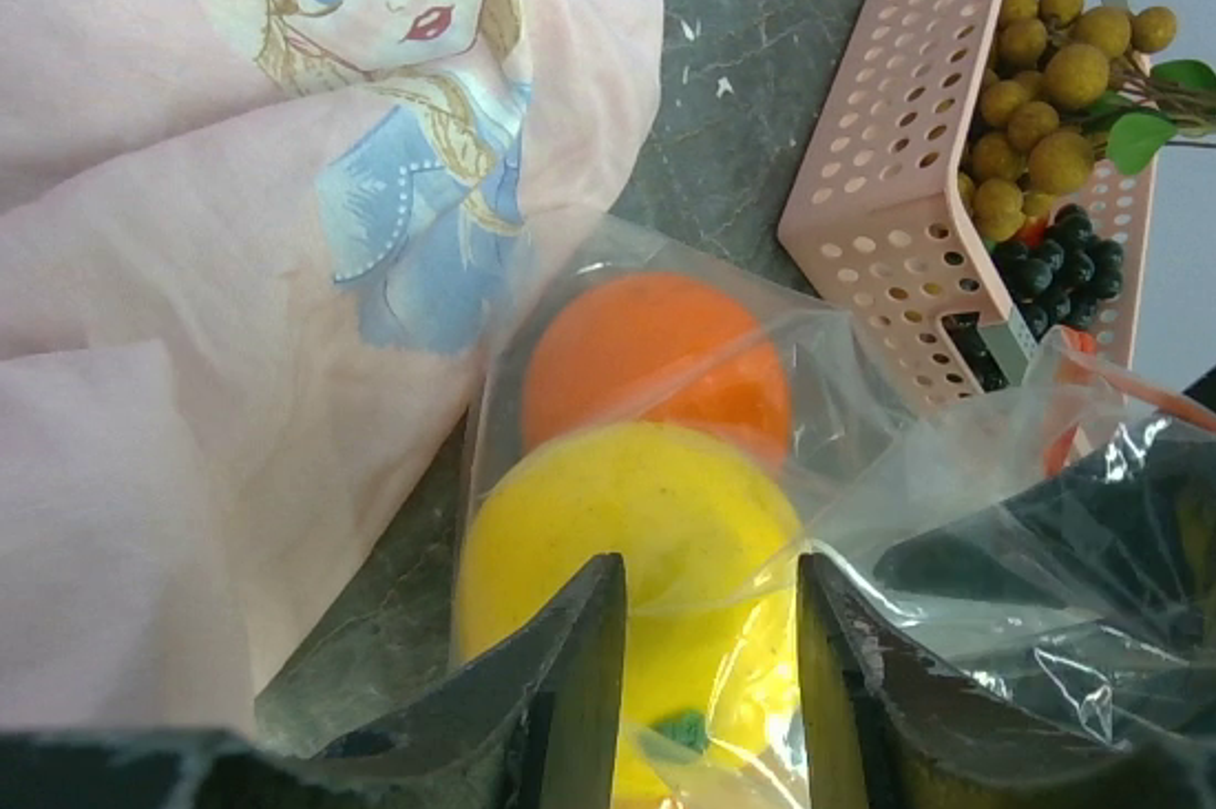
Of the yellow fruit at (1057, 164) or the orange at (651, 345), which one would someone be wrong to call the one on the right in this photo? the orange
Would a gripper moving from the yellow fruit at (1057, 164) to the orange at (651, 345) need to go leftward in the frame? yes
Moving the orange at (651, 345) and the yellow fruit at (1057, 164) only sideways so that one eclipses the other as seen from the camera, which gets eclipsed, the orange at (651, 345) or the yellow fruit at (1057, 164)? the yellow fruit
